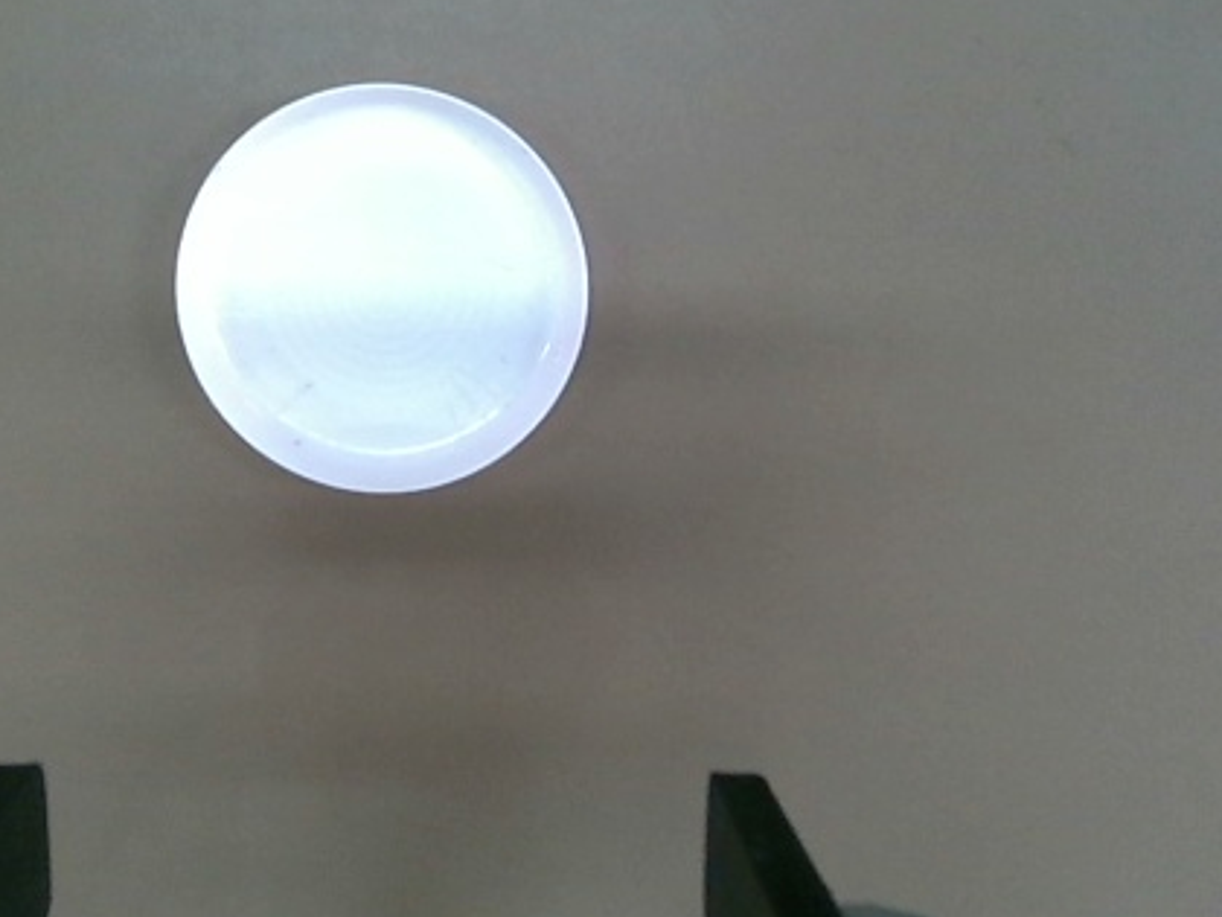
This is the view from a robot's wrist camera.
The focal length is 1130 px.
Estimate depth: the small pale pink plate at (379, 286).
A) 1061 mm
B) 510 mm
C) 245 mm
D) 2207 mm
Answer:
B) 510 mm
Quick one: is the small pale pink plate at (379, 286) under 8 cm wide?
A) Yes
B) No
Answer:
B) No
